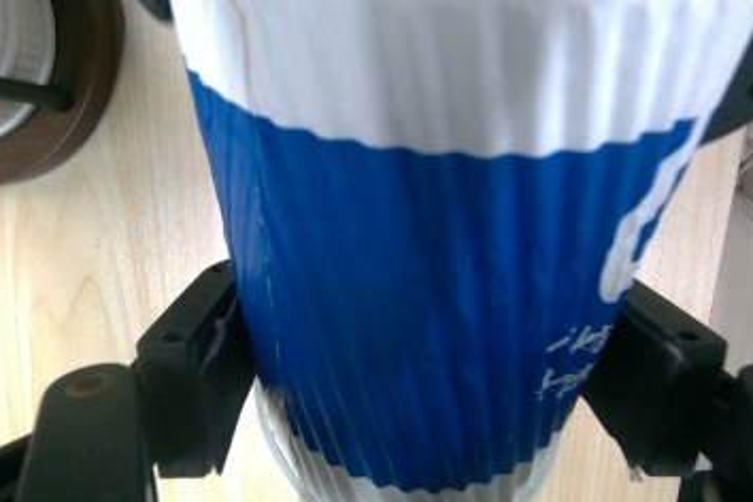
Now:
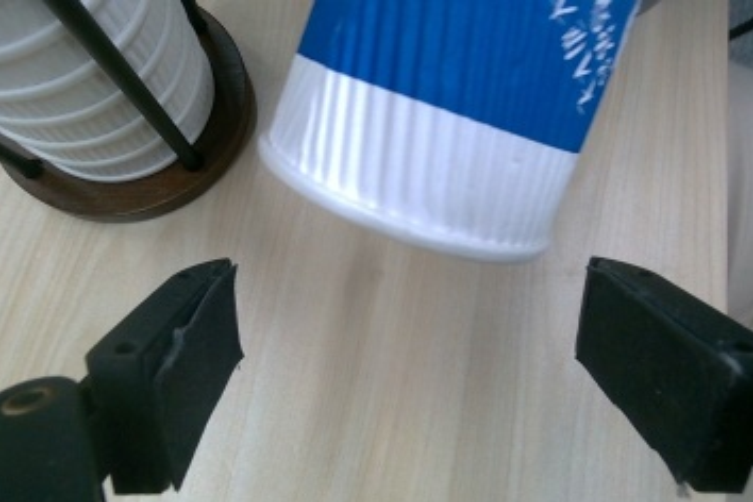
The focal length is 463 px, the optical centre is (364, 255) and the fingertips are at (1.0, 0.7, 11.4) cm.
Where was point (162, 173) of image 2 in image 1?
[33, 121]
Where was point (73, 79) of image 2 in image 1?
out of view
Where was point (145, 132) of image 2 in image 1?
out of view
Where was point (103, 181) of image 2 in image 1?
out of view
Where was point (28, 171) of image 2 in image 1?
out of view
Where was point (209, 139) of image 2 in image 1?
[70, 65]
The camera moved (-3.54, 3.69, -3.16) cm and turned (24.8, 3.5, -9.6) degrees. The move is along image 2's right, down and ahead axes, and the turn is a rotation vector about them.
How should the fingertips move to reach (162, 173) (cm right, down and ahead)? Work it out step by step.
Same point in image 1: (33, 121)
Lens distortion: small
Corrected for the turn = (33, 121) rotated by (-24.8, -3.5, 9.6) degrees = (18, 268)
Shift in x = 18 - 162 = -144 px
Pixels from centre = 18 - 364 = -346 px
Depth = (focal length · move right - pixels from centre · move ahead) / shift = (463 · (-3.54) - (-346) · (-3.16)) / (-144) = (-1639.02 - 1093.36) / (-144) = -2732.38 / (-144) = 19.0 cm
Right of the camera = (x - centre x) · depth / focal length = (162 - 364) · 19.0 / 463 = -8.3 cm
Down from the camera = (y - centre y) · depth / focal length = (173 - 255) · 19.0 / 463 = -3.4 cm
Offset = (right, down, depth) - fingertips = (-8.3, -3.4, 19.0) - (1.0, 0.7, 11.4) = (-9.3, -4.1, 7.6) cm
If I closed now, would that point be between the fingertips? no
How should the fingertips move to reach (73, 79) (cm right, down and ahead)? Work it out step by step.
Same point in image 1: out of view, so can't triangulate
Depth by eye ≈ 12.8 cm
Right of the camera = (x - centre x) · depth / focal length = (73 - 364) · 12.8 / 463 = -8.0 cm
Down from the camera = (y - centre y) · depth / focal length = (79 - 255) · 12.8 / 463 = -4.9 cm
Offset = (right, down, depth) - fingertips = (-8.0, -4.9, 12.8) - (1.0, 0.7, 11.4) = (-9.0, -5.6, 1.4) cm
If I closed now, would that point be between the fingertips? no
